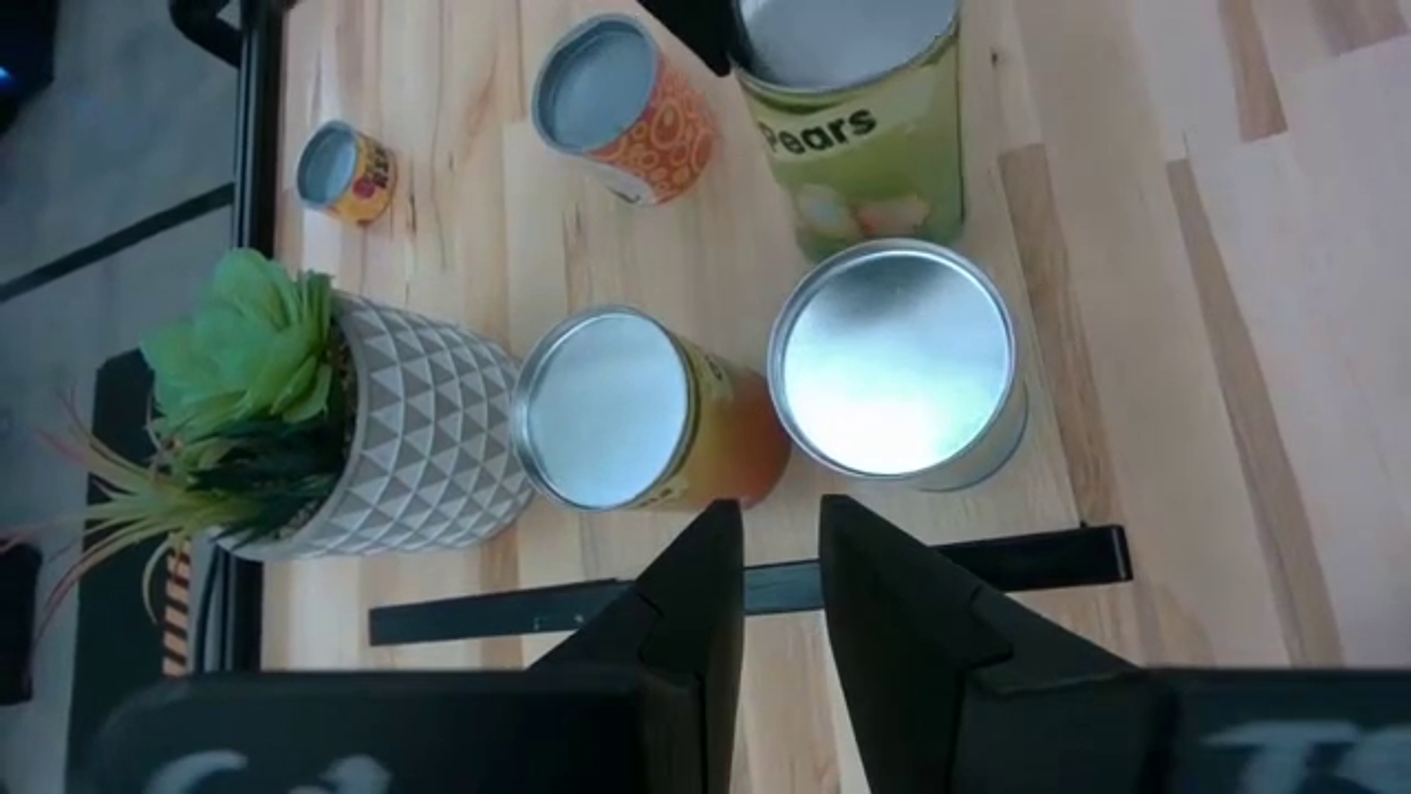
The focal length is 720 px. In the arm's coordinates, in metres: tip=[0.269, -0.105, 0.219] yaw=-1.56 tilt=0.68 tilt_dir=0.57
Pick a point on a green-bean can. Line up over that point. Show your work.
Green-bean can: at (629, 413)
Spot straight below the gripper: (942, 547)
Offset right in the image ≈ -0.080 m
Offset up in the image ≈ 0.042 m
Image right, in the arm's axes = (cos(yaw), sin(yaw)) = (cos(-1.56), sin(-1.56)) = (0.011, -1.000)
Image up, in the arm's axes = (-sin(yaw), cos(yaw)) = (1.000, 0.011)
Move = offset right * image right + offset up * image up = -0.080 * (0.011, -1.000) + 0.042 * (1.000, 0.011) = (0.041, 0.080) m
Target = tip + move = (0.269, -0.105) + (0.041, 0.080) = (0.310, -0.025) m
Distance to move = sqrt(0.041^2 + 0.080^2) = 0.090 m
Lined up already (within 0.02 m)? 0.090 >= 0.02, so no
